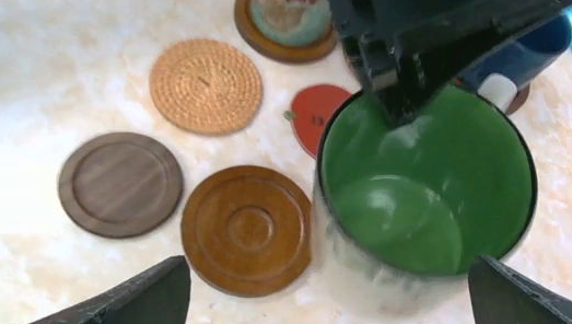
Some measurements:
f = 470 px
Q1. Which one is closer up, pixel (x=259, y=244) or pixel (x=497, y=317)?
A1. pixel (x=497, y=317)

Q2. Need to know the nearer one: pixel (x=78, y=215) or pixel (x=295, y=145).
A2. pixel (x=78, y=215)

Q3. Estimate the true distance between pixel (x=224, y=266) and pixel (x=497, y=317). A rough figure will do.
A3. 27 cm

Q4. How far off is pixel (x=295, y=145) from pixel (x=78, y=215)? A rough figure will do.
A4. 19 cm

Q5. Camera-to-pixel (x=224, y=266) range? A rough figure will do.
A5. 37 cm

